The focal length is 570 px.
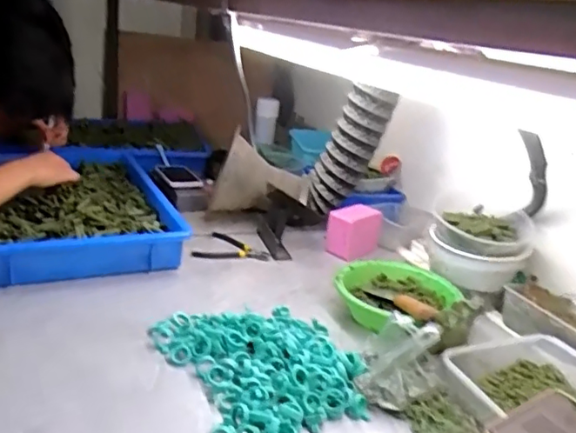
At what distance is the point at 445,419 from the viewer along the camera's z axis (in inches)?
27.48

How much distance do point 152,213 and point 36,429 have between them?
1.993 ft

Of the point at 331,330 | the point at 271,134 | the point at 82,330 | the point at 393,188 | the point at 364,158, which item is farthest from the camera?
the point at 271,134

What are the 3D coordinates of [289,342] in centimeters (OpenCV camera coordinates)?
(0.2, 17.4, 78.2)

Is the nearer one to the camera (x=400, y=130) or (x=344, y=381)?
(x=344, y=381)

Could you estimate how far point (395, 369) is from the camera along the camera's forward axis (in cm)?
73.4

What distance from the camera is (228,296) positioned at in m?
0.993

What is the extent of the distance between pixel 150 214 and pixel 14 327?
16.75 inches

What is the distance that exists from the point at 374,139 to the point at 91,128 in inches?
38.43

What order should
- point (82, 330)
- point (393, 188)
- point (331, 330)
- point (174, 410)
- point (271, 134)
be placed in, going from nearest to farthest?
1. point (174, 410)
2. point (82, 330)
3. point (331, 330)
4. point (393, 188)
5. point (271, 134)

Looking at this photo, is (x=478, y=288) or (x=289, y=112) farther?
(x=289, y=112)

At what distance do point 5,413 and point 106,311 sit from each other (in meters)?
0.255

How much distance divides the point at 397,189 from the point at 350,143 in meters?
0.287

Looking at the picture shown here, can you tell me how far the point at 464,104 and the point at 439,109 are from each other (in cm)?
5.2

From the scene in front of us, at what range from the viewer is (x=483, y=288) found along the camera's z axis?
0.984m

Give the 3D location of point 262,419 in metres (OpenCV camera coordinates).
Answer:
(-0.030, 0.235, 0.652)

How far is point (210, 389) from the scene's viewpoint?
28.54 inches

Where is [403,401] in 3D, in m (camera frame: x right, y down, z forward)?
(0.145, 0.232, 0.716)

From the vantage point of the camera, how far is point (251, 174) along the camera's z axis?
1.229 metres

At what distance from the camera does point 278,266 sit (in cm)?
111.1

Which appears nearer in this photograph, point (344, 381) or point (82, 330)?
point (344, 381)

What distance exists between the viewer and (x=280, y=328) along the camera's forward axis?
81.6 cm

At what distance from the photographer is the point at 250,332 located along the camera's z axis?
0.800 m
